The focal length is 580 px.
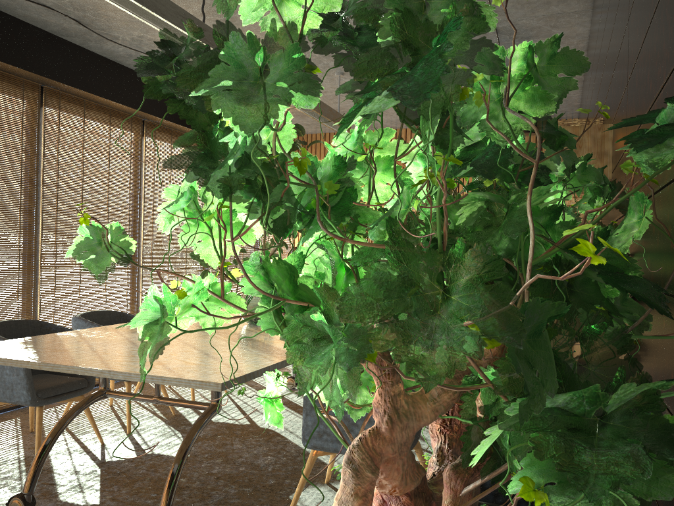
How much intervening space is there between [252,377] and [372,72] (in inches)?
97.8

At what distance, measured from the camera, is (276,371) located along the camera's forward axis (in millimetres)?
1450

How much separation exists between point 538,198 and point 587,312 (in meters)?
0.13

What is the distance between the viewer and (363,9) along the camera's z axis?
57cm

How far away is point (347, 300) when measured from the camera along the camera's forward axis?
392 mm

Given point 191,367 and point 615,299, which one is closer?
point 615,299

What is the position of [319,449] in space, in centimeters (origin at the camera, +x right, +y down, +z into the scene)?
(-10, 109, 323)

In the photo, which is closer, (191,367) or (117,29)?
(191,367)

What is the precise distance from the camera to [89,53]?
5844mm

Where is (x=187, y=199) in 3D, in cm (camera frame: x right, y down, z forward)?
(-21, -7, 80)

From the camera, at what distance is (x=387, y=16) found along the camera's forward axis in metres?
0.56

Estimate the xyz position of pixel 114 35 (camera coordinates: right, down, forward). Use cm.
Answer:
(-207, -202, 542)

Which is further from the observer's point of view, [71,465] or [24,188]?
[24,188]

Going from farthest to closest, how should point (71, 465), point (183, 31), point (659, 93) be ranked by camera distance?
point (71, 465), point (183, 31), point (659, 93)

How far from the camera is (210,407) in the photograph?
3356 mm

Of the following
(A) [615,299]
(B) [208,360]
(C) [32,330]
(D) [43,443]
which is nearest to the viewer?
(A) [615,299]

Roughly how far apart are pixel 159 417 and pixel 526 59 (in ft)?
17.2

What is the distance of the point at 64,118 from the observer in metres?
5.87

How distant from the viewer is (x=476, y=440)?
53 cm

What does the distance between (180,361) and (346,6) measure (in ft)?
8.29

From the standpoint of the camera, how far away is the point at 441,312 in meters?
0.38

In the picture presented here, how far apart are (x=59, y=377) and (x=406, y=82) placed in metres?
4.69

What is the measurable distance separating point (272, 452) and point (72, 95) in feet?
13.5
